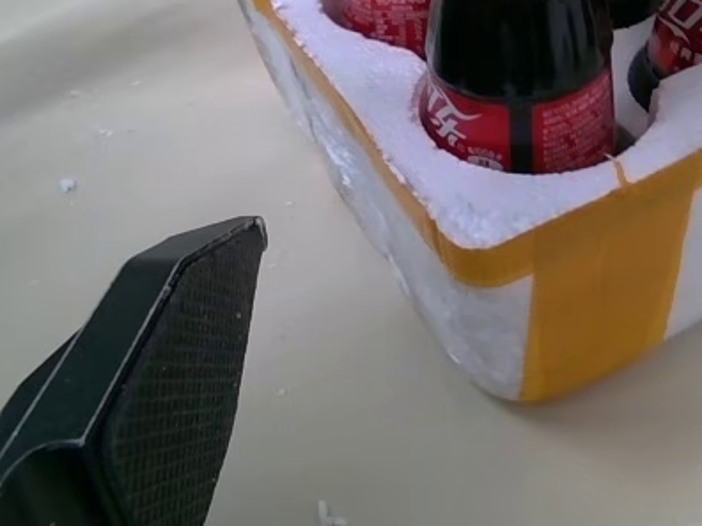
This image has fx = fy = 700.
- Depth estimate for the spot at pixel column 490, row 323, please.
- The estimated depth of the spot at pixel column 490, row 323 from the camera is 18.2 cm.
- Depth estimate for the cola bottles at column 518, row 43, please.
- The estimated depth of the cola bottles at column 518, row 43 from the camera is 15.2 cm.
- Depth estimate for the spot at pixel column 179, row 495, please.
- The estimated depth of the spot at pixel column 179, row 495 from the camera is 7.4 cm.
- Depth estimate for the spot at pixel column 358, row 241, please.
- The estimated depth of the spot at pixel column 358, row 241 from the camera is 30.3 cm.
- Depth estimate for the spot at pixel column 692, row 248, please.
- The estimated depth of the spot at pixel column 692, row 248 from the camera is 18.9 cm.
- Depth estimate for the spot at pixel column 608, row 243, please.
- The estimated depth of the spot at pixel column 608, row 243 from the camera is 16.9 cm.
